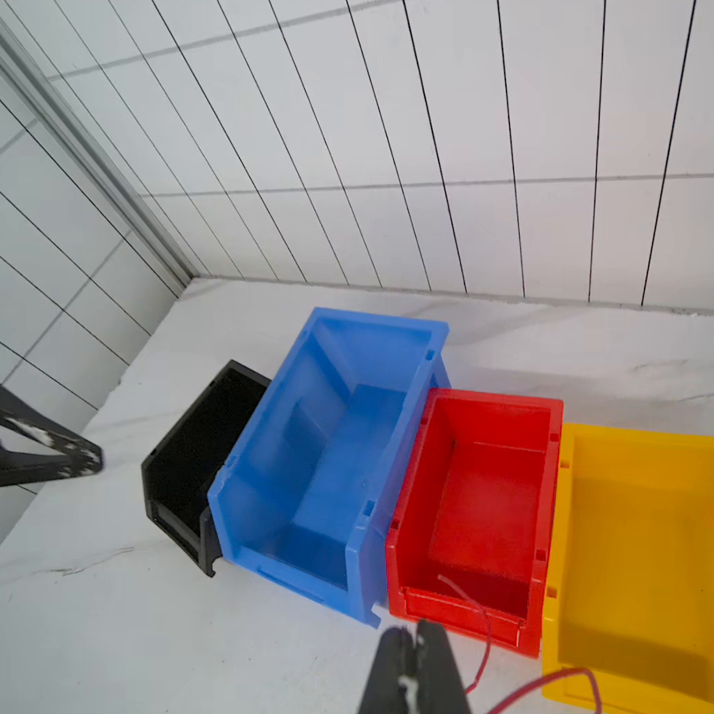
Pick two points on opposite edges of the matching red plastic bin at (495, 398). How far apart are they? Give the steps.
Physical span ≈ 12.2 cm
Edges: (393, 512), (552, 529)
Apparent span = √((552 - 393)² + (529 - 512)²) = 160 px
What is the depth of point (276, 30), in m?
0.431
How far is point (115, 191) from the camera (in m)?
0.686
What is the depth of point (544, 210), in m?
0.475
